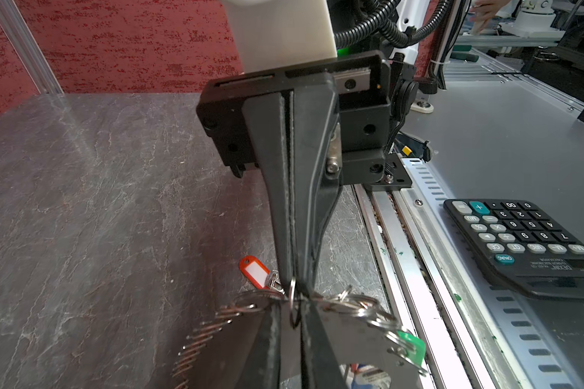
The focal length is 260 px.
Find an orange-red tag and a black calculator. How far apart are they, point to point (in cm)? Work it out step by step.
Orange-red tag: pixel (251, 266), depth ≈ 28.2 cm
Black calculator: pixel (531, 259), depth ≈ 25.6 cm
Difference across the image ≈ 28.6 cm
Depth difference = 28.2 − 25.6 = 2.6 cm
Distance = √(difference across the image² + depth difference²) = √(28.6² + 2.6²) = 28.7 cm
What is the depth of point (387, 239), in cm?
31.5
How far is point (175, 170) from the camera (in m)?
0.409
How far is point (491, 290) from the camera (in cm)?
26.2
